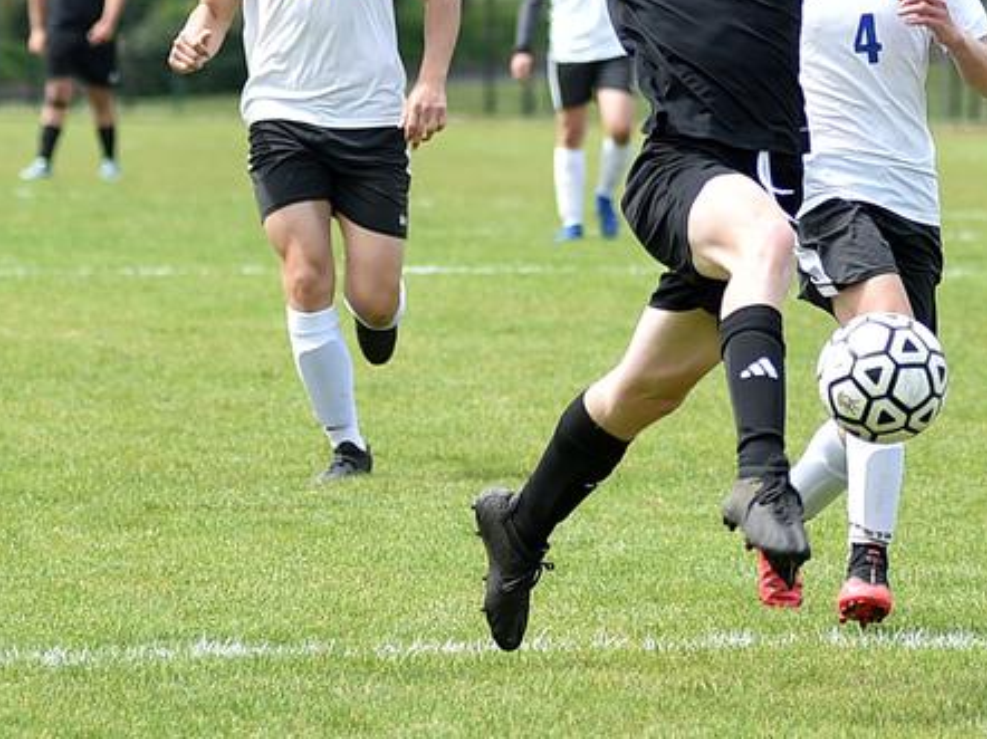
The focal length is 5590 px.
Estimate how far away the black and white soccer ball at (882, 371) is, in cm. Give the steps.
Opposite edges: (817, 379), (948, 379)
True size ≈ 26.5 cm
Size in pixels = 948 − 817 = 131 px
Depth = focal length × true size ÷ size in pixels = 5590 × 26.5 ÷ 131 = 1130.8 cm
